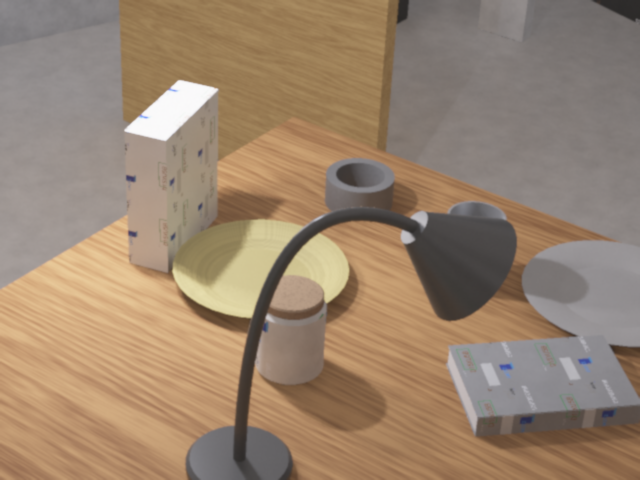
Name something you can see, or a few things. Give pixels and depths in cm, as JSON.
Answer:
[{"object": "plate", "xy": [245, 260], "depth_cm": 199.1}, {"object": "box", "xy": [171, 174], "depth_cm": 189.0}]

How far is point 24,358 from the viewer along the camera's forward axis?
70.21 inches

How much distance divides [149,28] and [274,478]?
2386 mm

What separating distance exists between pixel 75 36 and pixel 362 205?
2604 millimetres

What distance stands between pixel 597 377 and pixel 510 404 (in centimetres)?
13.2

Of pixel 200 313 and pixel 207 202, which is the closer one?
pixel 200 313

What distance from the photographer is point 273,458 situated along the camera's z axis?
1.62 m

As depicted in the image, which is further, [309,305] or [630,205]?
[630,205]

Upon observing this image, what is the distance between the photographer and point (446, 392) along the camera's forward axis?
69.49 inches

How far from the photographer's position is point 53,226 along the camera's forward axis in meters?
3.52

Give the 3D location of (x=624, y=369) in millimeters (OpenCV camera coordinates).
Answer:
(401, 171, 1823)

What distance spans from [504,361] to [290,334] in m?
0.28

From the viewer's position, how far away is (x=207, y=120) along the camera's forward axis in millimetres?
1967

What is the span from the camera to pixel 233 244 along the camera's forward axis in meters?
2.02

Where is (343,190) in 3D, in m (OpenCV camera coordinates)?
(0.035, -0.075, 2.087)

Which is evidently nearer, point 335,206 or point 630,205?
point 335,206

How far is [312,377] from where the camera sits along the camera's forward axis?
1.76 metres

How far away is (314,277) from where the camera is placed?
77.16 inches
